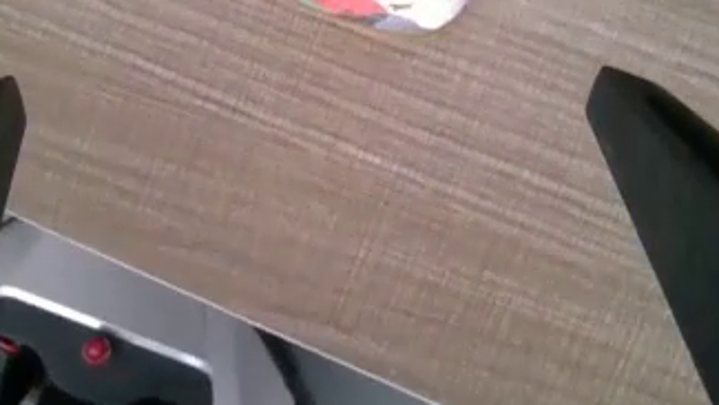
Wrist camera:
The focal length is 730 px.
Prompt: distance the point at <344, 158> and the point at <596, 233>
Measure in metres. Roughly is fine.
Response: Approximately 0.08 meters.

Prompt: Quick one: depth of the point at <87, 222> (metres)? Roughly is fine.
Response: Roughly 0.23 meters.

Prompt: What's the front-to-back distance from the point at <711, 271> to the point at <344, 158>, relative to the camera (metres)? Roughly is fine.
Response: Close to 0.12 meters.

